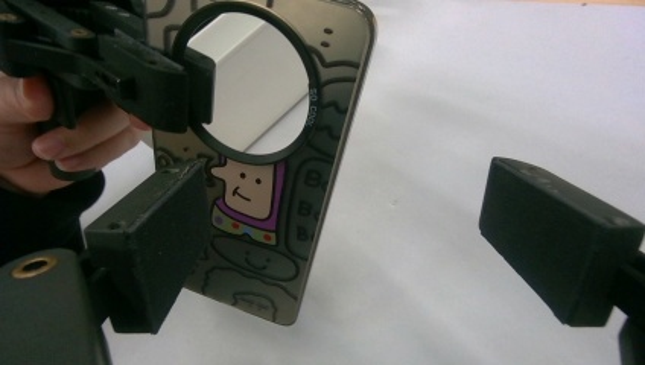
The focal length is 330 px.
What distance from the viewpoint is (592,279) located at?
0.215 ft

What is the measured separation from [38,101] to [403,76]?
28.6 centimetres

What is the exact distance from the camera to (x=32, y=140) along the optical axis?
0.178m

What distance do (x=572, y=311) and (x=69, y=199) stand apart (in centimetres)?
28.0

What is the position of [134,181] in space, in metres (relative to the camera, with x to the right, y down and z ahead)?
(-0.235, -0.001, 0.414)

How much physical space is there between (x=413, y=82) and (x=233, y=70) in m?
0.169

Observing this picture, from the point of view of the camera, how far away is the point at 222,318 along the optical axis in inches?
9.54

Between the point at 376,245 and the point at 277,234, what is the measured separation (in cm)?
10.7

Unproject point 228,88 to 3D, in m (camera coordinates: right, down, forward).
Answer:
(-0.086, -0.087, 0.306)

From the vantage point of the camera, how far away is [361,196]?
25.9 centimetres

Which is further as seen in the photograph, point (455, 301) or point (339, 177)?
point (339, 177)

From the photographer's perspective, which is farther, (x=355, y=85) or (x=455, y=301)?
(x=455, y=301)

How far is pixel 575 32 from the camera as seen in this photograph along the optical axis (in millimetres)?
273

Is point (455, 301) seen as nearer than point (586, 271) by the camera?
No

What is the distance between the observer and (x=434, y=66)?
1.048 feet

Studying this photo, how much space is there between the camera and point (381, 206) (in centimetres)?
24.7

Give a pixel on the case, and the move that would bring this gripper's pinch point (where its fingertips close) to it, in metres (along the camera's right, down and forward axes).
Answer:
[251, 221], offset (-0.039, 0.010, 0.028)

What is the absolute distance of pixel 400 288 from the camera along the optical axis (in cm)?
20.4
